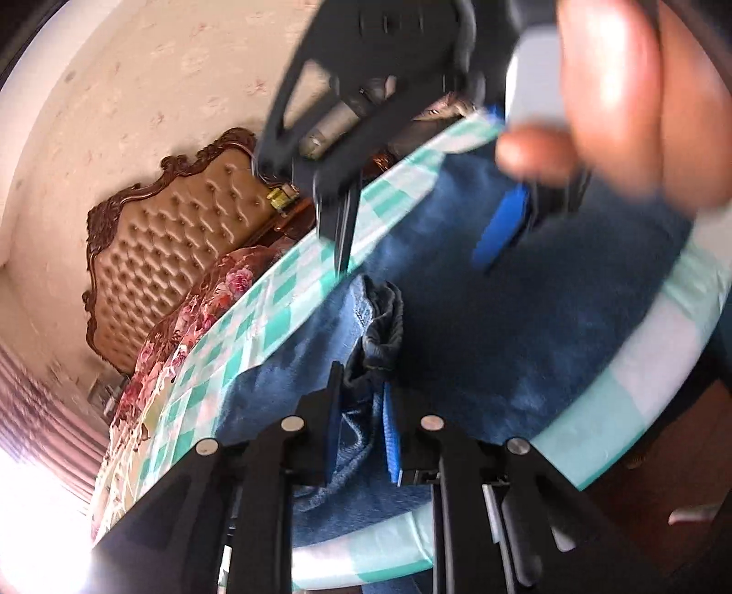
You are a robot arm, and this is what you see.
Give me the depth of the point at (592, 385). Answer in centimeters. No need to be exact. approx. 9 cm
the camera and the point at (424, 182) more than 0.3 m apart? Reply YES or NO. YES
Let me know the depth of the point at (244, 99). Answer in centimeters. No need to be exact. approx. 113 cm
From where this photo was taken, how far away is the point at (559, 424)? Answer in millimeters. approx. 94 mm
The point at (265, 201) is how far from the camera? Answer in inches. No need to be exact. approx. 53 in
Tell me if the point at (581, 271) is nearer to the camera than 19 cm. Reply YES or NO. YES
